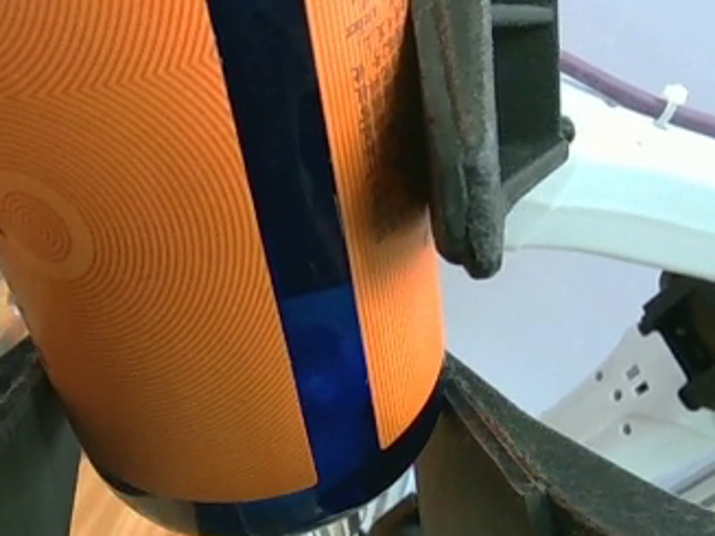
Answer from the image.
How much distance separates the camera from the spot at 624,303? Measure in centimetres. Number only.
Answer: 81.0
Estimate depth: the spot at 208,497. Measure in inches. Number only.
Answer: 3.9
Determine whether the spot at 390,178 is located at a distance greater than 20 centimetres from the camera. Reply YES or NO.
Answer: NO
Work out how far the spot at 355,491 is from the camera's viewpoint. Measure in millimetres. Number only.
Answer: 104
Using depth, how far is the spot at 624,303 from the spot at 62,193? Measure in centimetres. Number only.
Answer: 78.1
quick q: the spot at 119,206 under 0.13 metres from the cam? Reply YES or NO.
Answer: YES
